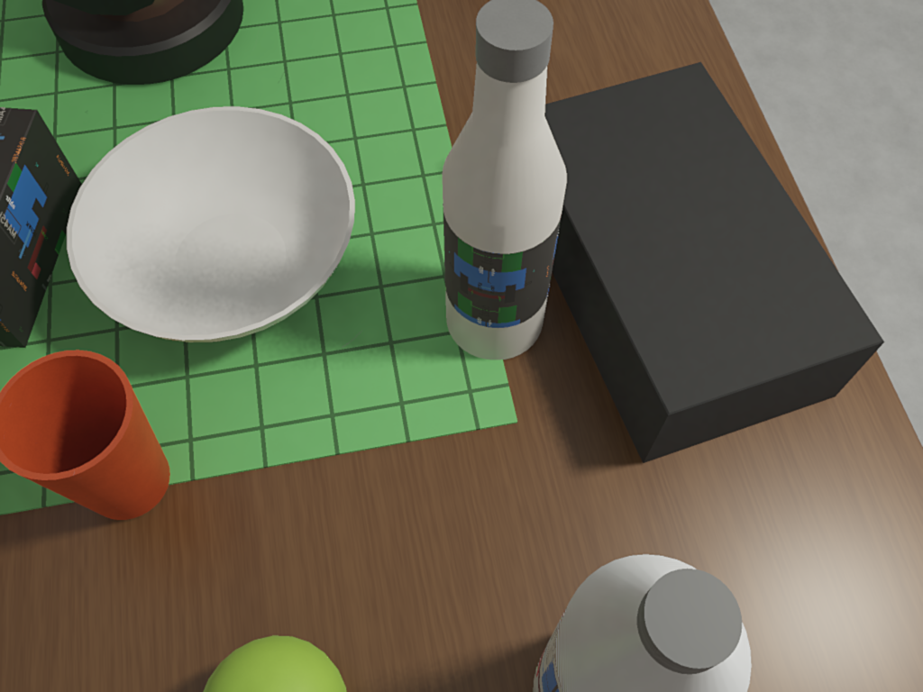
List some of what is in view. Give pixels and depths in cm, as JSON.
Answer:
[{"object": "bowl", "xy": [211, 223], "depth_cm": 57.5}, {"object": "cup", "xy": [76, 428], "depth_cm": 47.1}]

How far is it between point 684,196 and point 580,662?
28.8 centimetres

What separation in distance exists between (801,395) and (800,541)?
0.08 m

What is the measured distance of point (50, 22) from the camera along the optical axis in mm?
621

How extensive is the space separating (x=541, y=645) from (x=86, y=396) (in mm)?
269

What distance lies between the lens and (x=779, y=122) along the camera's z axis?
1451 millimetres

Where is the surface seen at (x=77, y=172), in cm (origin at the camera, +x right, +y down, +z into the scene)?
(-26.1, -11.8, 60.0)

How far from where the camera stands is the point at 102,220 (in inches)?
21.26

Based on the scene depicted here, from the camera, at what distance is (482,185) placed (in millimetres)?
399

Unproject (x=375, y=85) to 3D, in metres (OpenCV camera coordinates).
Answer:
(-0.062, -0.188, 0.637)

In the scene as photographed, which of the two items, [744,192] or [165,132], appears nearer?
[744,192]

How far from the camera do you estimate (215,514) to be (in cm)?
49.0

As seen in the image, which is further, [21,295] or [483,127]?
[21,295]

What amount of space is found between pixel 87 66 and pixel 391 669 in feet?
1.53

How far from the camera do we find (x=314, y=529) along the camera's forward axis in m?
0.49

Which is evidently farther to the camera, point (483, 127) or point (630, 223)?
point (630, 223)

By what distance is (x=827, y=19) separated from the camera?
1.56 metres

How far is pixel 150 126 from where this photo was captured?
21.76 inches
